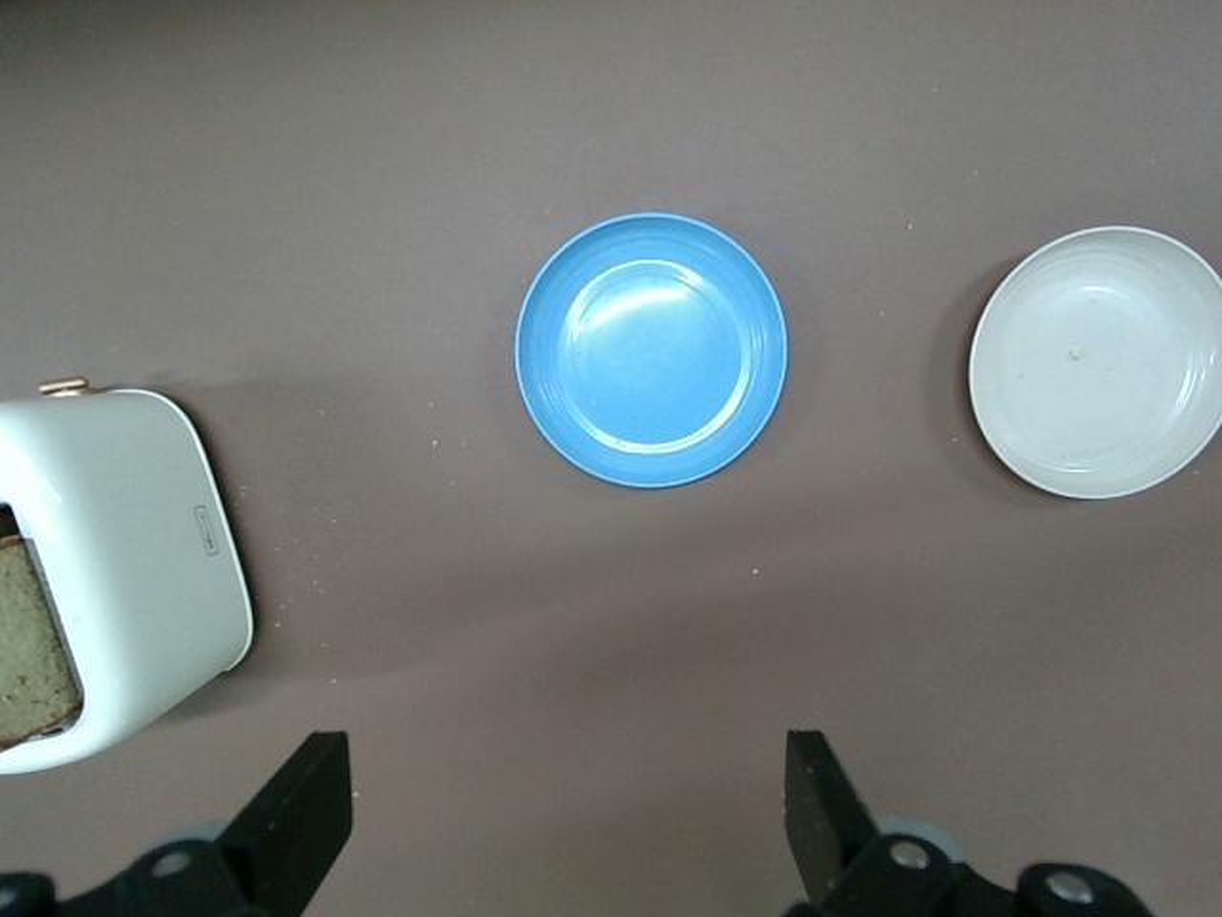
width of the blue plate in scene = 19.9cm.
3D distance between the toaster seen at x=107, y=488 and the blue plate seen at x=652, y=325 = 37.7cm.
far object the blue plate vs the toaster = The blue plate.
